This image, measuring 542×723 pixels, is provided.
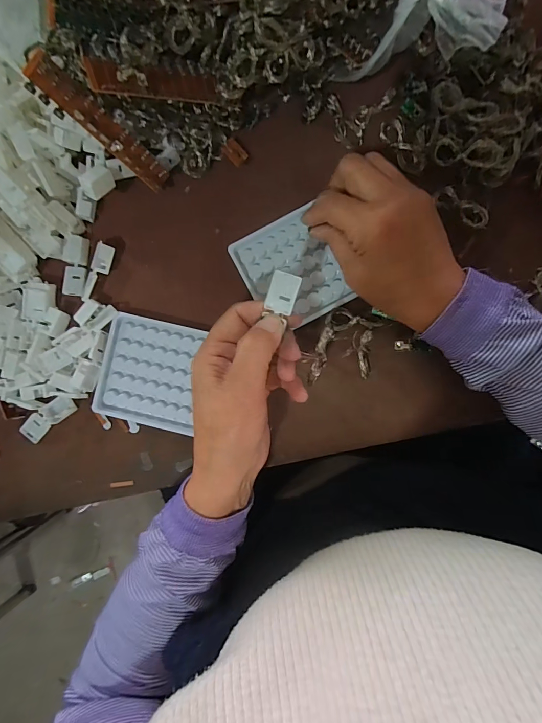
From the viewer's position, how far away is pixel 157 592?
0.260 m

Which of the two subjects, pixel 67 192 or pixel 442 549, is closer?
pixel 442 549

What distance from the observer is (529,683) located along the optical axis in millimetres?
164

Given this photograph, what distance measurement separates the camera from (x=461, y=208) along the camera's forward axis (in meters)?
0.304

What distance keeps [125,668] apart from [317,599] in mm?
161

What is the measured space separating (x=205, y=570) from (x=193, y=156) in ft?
1.126

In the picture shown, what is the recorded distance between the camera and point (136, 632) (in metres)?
0.262

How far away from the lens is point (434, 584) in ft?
0.714

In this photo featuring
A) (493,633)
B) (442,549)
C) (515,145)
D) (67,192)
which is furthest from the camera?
(67,192)

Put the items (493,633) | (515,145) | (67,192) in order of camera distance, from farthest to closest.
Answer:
(67,192) > (515,145) > (493,633)

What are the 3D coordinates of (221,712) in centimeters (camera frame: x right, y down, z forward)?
(-2.6, 18.7, 18.7)

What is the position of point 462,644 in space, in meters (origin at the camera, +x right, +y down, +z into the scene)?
(0.102, 0.150, 0.186)

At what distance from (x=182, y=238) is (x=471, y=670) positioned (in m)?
0.362

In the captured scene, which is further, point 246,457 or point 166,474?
point 166,474

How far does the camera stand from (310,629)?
0.211 meters

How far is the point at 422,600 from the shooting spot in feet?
0.695

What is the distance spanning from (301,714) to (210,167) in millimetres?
400

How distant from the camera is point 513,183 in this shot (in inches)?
12.01

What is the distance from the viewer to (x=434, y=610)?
0.205 metres

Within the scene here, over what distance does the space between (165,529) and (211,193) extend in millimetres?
292

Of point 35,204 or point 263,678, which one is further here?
point 35,204

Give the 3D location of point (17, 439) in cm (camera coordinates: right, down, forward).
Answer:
(-24.0, 7.4, 33.2)

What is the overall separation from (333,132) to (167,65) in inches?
5.82
